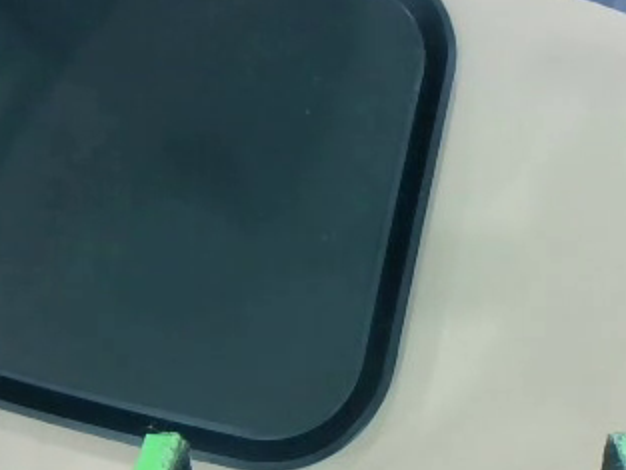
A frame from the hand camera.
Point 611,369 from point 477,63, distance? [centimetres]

approx 17.6 centimetres

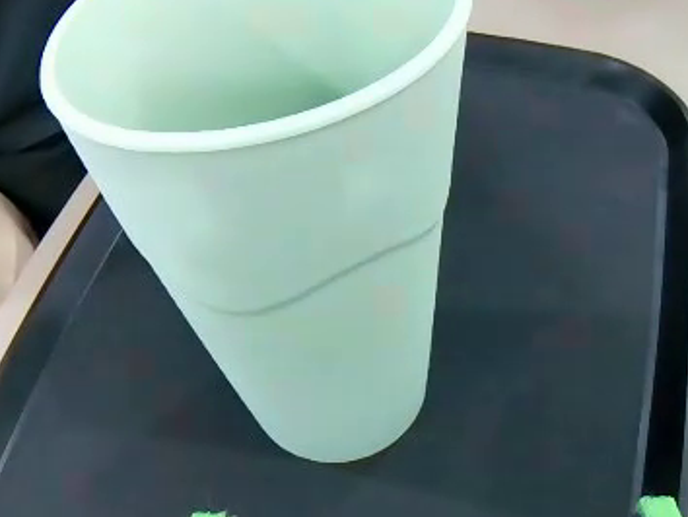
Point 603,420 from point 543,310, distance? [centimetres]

approx 5.1 centimetres

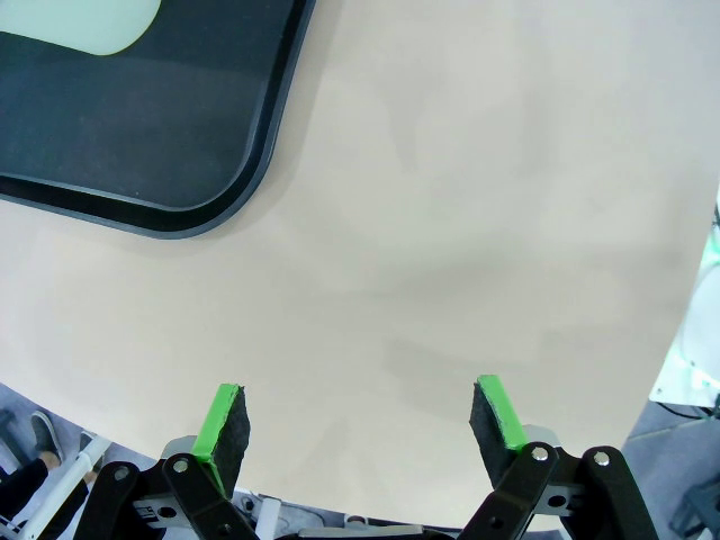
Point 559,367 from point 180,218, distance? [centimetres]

approx 24.3 centimetres

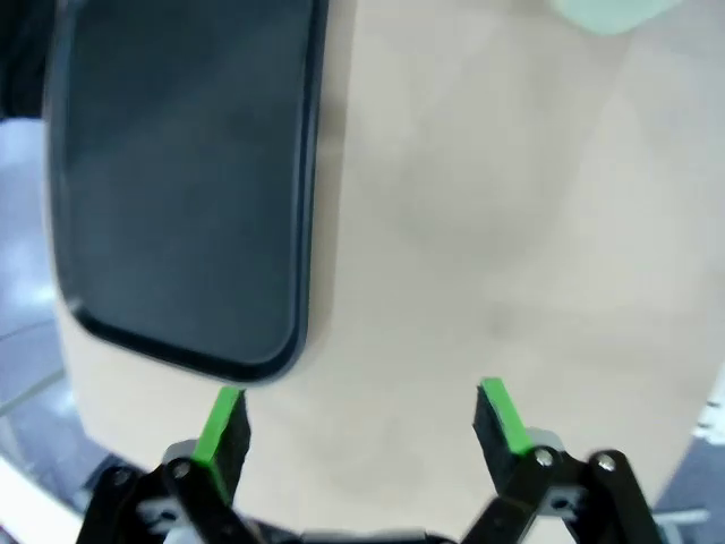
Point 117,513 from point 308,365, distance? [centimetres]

approx 20.8 centimetres

